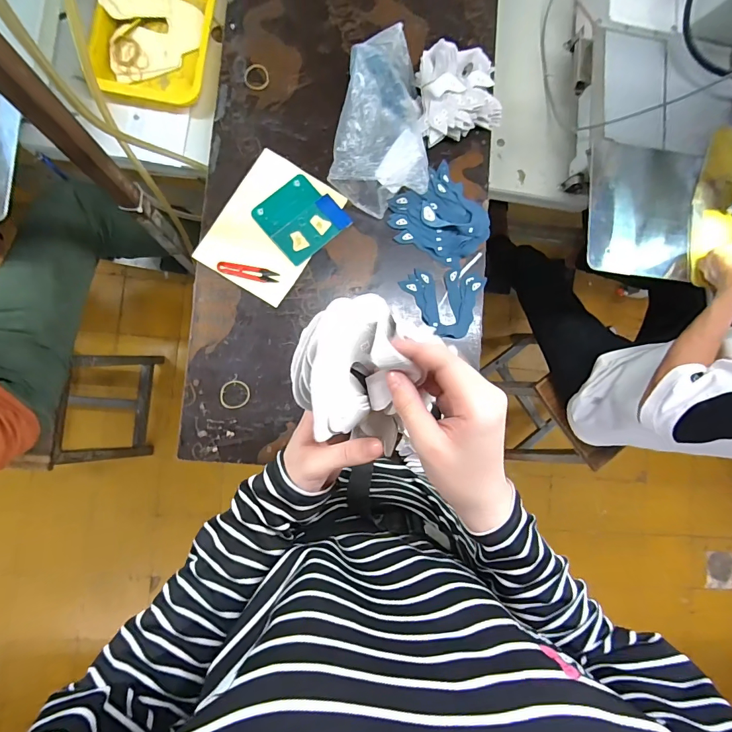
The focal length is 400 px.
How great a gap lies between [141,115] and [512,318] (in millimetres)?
1241

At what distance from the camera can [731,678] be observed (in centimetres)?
161.7

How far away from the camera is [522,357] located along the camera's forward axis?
1.412m

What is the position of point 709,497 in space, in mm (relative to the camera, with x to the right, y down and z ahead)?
(1310, 501, 1513)

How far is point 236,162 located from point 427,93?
0.343 meters

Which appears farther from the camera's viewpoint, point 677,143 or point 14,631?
point 14,631

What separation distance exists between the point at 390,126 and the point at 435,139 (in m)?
0.092

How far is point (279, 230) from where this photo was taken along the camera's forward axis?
67.0 cm

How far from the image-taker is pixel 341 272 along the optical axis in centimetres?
68.7

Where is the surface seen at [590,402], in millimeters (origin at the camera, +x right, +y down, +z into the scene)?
(482, 77, 852)

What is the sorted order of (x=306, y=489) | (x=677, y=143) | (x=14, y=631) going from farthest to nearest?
(x=14, y=631)
(x=677, y=143)
(x=306, y=489)

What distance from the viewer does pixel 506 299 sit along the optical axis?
57.85 inches

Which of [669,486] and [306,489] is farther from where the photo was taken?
[669,486]

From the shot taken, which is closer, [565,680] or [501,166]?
[565,680]

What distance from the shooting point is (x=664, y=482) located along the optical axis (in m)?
1.513

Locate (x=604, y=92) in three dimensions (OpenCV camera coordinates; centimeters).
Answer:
(42.5, -48.6, 70.7)

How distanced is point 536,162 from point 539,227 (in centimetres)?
66.8

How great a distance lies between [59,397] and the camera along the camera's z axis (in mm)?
824

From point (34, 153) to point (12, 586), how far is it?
1.336 metres

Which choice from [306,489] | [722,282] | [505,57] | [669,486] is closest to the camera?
[306,489]

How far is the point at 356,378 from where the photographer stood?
0.293m

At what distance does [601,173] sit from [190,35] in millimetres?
886

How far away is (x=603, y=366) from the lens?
83.9 centimetres
